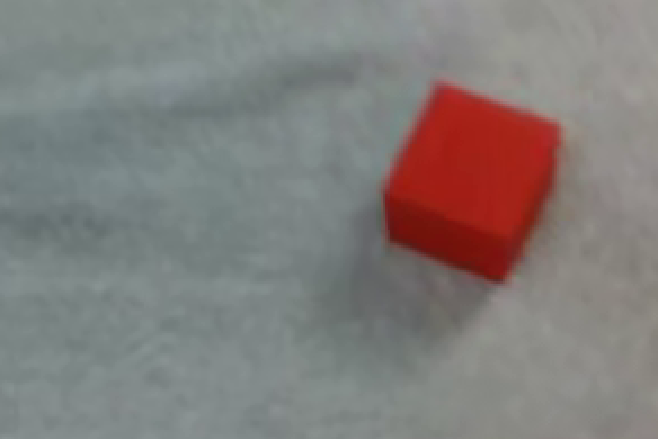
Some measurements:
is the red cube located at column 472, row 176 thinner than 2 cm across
No.
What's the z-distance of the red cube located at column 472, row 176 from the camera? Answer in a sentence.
The depth of the red cube located at column 472, row 176 is 39.2 cm.
